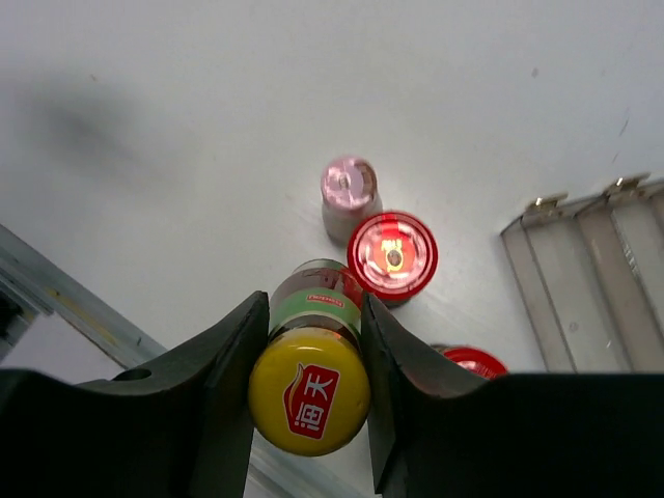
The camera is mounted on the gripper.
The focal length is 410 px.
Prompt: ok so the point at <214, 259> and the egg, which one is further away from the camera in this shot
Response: This photo doesn't show any egg.

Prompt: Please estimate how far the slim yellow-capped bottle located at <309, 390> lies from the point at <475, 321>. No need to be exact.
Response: approx 34 centimeters

